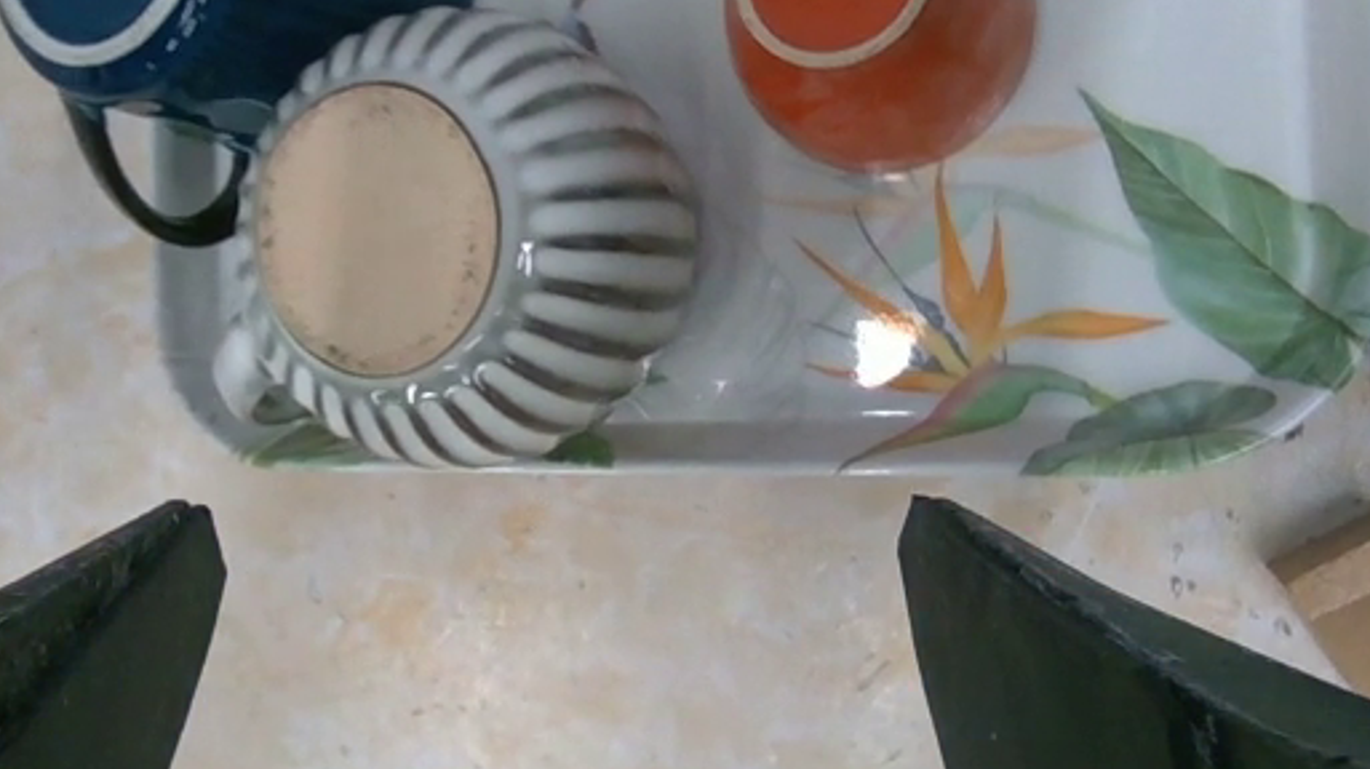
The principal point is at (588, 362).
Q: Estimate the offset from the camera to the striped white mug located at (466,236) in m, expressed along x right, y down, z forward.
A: -0.023, -0.024, 0.222
